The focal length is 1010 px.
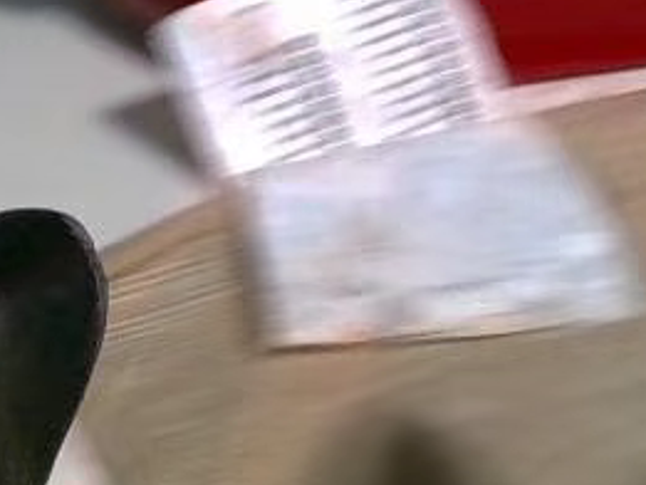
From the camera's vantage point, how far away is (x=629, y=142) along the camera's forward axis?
249mm

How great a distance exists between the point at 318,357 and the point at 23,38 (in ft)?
0.471

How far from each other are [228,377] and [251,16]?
0.291 ft

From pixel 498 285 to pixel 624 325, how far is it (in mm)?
25

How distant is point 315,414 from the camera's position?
0.170m

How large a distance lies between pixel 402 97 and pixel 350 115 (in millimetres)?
15

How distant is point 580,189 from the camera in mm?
226

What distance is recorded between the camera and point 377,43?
0.769 feet

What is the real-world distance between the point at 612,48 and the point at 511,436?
14.9 cm

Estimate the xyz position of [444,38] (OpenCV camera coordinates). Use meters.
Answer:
(0.029, -0.049, 0.240)

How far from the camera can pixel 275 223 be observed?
0.201m

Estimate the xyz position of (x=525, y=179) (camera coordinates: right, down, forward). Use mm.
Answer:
(45, -14, 225)

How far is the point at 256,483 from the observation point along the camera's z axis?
0.521ft

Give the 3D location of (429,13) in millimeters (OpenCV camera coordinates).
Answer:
(25, -55, 239)

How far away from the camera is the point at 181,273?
0.195m

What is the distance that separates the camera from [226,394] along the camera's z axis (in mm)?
173

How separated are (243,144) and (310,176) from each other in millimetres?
17

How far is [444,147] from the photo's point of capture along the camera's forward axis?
0.229 m
